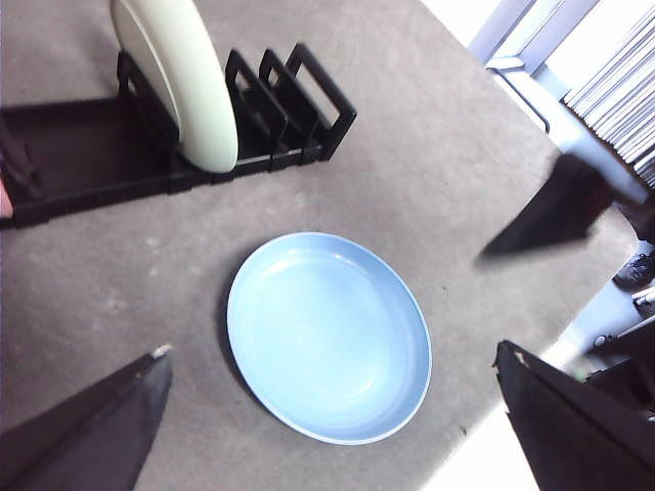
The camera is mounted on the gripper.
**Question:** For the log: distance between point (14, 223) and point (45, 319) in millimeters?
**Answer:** Around 83 millimetres.

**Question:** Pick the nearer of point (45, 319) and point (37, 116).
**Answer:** Point (45, 319).

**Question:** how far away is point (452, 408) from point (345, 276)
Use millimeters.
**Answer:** Around 166 millimetres.

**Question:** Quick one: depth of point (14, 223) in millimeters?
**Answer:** Around 360 millimetres.

